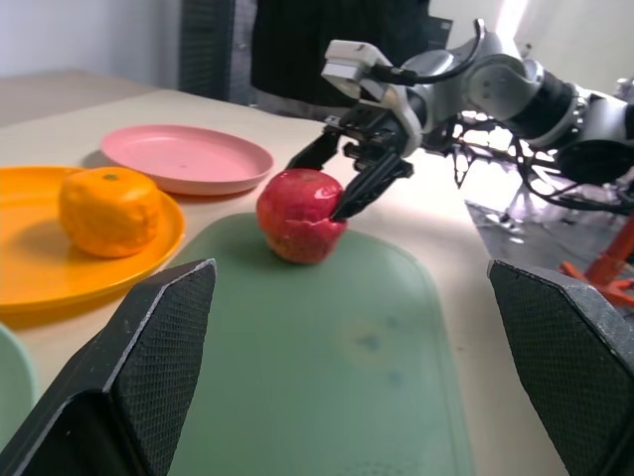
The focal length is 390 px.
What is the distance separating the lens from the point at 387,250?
0.369 meters

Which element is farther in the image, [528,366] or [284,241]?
[284,241]

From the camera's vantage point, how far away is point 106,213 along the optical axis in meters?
0.267

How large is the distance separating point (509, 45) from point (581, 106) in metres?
0.089

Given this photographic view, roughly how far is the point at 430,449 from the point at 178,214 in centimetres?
25.0

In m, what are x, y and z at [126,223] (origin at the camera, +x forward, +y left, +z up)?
(0.276, 0.135, 0.011)

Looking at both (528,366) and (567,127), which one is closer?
(528,366)

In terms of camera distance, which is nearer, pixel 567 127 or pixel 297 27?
pixel 567 127

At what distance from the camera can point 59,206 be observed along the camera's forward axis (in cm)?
26.5

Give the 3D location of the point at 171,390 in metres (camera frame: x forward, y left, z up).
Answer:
(0.072, 0.027, -0.028)

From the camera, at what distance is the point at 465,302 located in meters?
0.322

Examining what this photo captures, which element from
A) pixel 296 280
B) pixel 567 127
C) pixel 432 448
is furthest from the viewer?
pixel 567 127

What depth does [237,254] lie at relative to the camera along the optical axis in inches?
12.41

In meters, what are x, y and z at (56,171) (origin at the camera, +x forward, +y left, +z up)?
(0.347, 0.234, 0.060)

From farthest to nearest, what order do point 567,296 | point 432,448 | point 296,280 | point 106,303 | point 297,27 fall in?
point 297,27 > point 296,280 > point 106,303 > point 432,448 > point 567,296

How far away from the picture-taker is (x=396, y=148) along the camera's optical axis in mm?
324

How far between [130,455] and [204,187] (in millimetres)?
351

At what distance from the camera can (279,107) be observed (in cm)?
90.2

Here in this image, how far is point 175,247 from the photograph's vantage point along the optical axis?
0.281m

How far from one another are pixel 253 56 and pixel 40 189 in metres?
0.677

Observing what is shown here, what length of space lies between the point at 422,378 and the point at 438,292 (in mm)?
103

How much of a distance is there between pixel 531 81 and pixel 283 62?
64.5 centimetres

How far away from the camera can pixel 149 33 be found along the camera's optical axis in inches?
39.65
